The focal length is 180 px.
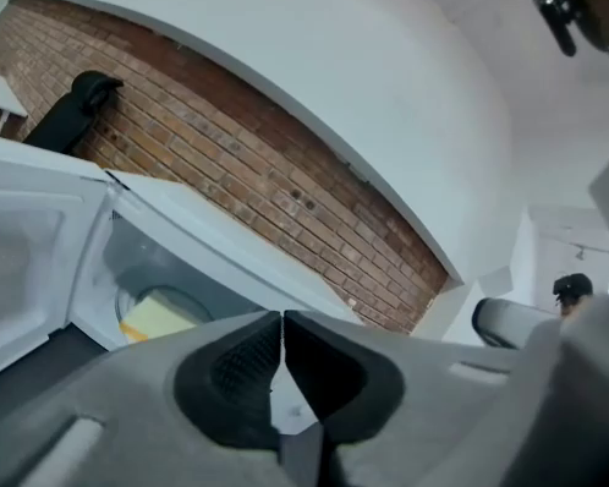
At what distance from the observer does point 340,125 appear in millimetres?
539

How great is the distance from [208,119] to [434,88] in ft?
3.445

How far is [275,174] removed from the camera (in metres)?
0.640

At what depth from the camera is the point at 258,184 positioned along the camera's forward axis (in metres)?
0.630

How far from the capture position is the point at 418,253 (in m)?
0.956

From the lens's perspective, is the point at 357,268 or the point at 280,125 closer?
the point at 280,125

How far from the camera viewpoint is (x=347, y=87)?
514 mm

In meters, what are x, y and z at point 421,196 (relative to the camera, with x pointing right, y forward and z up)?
(0.497, 0.704, 0.188)

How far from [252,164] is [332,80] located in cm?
41.6

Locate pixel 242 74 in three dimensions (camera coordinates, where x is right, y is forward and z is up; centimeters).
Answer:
(-20.0, 45.4, 57.8)

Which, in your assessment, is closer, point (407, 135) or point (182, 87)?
point (182, 87)

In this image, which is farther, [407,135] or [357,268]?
[357,268]

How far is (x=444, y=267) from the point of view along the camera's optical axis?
100.2 cm

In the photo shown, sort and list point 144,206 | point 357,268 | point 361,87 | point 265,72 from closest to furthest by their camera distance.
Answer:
point 144,206 < point 265,72 < point 361,87 < point 357,268

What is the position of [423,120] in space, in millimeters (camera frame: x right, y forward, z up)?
(538, 637, 518)

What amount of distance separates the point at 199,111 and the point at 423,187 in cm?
94.1

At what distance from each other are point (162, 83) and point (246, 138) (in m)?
0.426

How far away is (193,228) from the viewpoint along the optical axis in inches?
6.97

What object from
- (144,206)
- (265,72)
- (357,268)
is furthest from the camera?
(357,268)

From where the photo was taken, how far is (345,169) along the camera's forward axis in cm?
71.8

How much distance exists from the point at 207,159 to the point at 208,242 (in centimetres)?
53.2

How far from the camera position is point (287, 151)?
634 millimetres

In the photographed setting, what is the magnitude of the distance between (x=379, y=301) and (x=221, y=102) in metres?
1.151
